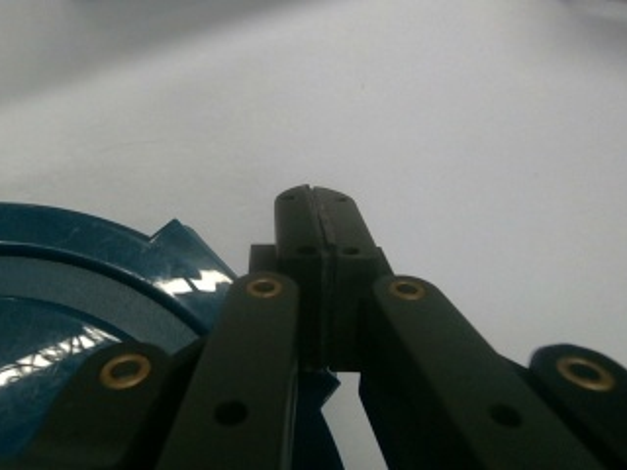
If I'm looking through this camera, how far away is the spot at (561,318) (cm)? approx. 17.6 centimetres
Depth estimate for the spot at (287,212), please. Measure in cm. approx. 11.0 centimetres
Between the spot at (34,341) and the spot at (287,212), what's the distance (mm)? approx. 70 millimetres
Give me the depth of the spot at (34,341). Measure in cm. approx. 9.9 centimetres
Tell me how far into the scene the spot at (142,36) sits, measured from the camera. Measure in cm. approx. 18.6 centimetres
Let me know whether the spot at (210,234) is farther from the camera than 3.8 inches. yes
